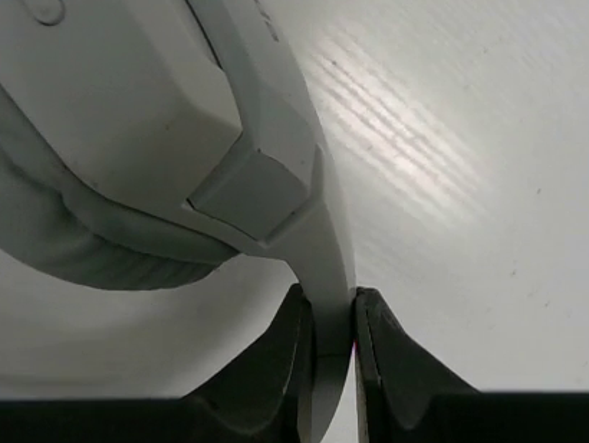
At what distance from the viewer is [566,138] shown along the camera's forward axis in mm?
208

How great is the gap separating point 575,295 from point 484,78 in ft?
0.33

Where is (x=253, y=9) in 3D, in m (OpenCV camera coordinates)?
(-0.007, -0.035, 0.094)

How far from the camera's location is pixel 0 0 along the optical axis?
0.238 feet

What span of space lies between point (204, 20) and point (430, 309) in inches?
6.67

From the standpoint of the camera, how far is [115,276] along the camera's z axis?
0.10m

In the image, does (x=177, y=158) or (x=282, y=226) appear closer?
(x=177, y=158)

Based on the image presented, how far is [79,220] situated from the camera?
9.1cm

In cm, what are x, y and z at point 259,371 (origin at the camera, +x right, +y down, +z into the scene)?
(-0.6, 2.4, 9.2)

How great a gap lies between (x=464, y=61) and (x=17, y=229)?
161mm

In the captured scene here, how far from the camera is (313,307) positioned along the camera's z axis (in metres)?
0.13

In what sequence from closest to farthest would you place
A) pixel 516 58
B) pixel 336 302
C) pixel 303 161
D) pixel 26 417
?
pixel 26 417, pixel 303 161, pixel 336 302, pixel 516 58

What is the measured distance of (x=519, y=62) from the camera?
0.20m

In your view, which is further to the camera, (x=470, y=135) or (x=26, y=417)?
(x=470, y=135)

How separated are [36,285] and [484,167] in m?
0.17

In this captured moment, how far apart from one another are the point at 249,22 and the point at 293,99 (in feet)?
0.05

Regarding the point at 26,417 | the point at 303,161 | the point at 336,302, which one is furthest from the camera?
the point at 336,302

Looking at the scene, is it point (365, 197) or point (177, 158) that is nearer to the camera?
point (177, 158)

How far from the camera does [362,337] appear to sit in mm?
109

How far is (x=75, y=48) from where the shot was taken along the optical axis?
0.247ft

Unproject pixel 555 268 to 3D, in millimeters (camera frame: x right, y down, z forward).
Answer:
(107, 19, 223)

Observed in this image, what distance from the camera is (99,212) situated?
0.289ft

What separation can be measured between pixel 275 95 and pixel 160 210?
2.6 cm
